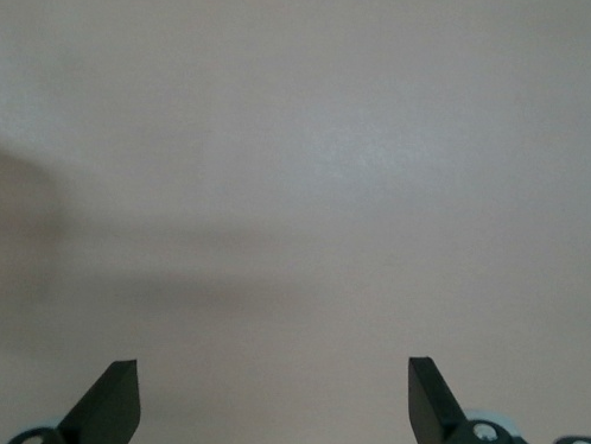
[request] Tell me if the spot at pixel <431, 401> is farther away than the spot at pixel <311, 349>.
[A] No [B] Yes
[reply] A
[request] What is the distance between the camera and the spot at pixel <294, 319>?
[A] 111.6 in [B] 51.1 in [C] 23.4 in [D] 10.7 in
[reply] C
[request] is the spot at pixel <6, 338> closer than 10 in to the camera
[A] Yes [B] No
[reply] B
[request] What's the distance to the spot at pixel <82, 382> from the camera position?
[A] 10.5 in [B] 15.8 in [C] 35.6 in [D] 23.7 in
[reply] D
